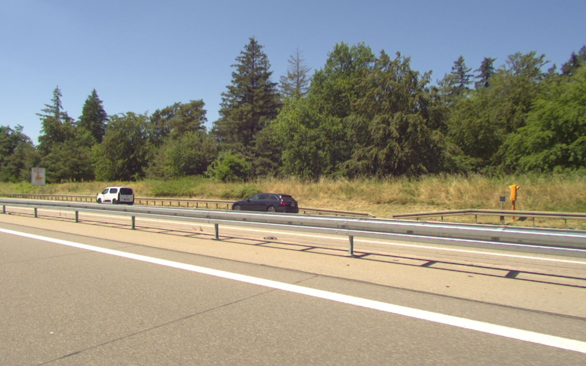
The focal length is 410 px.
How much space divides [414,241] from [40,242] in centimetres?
925

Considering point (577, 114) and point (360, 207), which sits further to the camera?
point (577, 114)

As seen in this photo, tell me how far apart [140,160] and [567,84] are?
63.6 metres

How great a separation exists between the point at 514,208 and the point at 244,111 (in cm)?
4263

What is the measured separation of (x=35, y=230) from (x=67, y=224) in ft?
7.92

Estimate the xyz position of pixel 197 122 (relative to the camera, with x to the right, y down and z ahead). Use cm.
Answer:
(-1654, -1011, 6995)

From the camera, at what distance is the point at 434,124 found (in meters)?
46.1

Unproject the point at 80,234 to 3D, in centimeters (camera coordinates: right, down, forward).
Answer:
(-641, 151, 1191)

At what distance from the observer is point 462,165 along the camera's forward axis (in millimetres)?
41154

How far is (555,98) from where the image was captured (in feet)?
117

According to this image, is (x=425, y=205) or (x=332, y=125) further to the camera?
(x=332, y=125)

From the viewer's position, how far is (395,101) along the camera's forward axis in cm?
4305

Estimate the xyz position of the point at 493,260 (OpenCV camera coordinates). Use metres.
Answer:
(3.93, 1.50, 8.68)

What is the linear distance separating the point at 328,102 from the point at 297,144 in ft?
26.0

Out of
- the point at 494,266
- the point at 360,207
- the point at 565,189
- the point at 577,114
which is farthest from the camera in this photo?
the point at 577,114

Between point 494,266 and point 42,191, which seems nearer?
point 494,266

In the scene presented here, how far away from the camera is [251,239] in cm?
1158

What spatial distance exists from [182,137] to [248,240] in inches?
2481

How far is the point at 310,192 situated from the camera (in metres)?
34.6

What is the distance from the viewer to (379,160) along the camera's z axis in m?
43.9

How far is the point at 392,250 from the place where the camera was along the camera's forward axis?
390 inches

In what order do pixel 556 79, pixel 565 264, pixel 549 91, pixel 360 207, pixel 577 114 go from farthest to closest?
pixel 556 79
pixel 549 91
pixel 577 114
pixel 360 207
pixel 565 264

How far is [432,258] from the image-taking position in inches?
345
